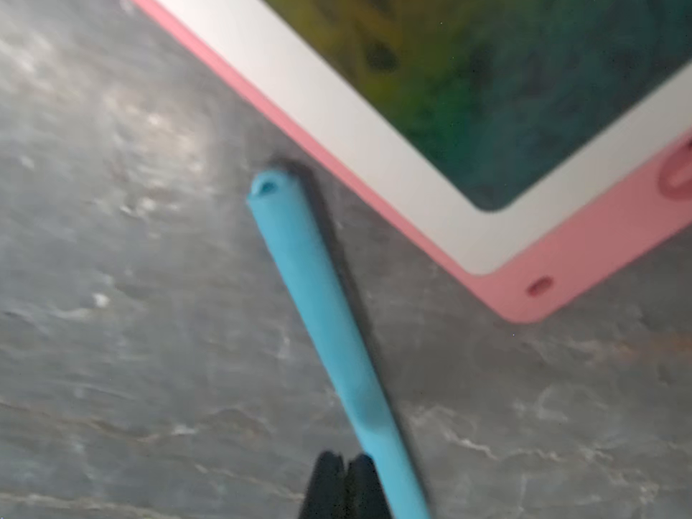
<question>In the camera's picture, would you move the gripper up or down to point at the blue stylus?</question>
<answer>up</answer>
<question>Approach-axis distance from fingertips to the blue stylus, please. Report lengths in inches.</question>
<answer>0.2in</answer>
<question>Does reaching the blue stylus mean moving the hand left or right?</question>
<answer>left</answer>
